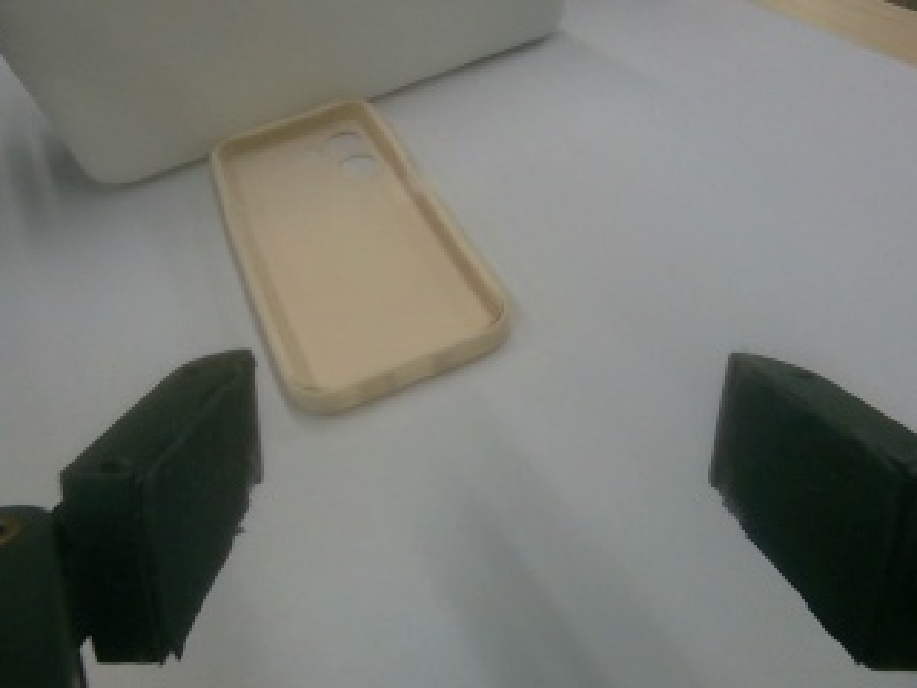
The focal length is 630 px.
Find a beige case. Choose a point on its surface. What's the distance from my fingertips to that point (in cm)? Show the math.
Where the fingertips would meet: pixel (478, 380), depth: about 11.2 cm
Beige case: pixel (376, 293), depth: about 23.6 cm
Ahead = object depth - fingertip depth = 23.6 - 11.2 = 12.4 cm
Right of the fingertips: about -2.9 cm
Down from the fingertips: about -2.5 cm
Straight-line distance = sqrt(ahead^2 + right^2 + down^2) = sqrt(12.4^2 + (-2.9)^2 + (-2.5)^2) = 13.0 cm
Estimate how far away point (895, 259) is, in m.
0.22
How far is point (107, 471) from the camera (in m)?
0.07
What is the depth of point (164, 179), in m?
0.30
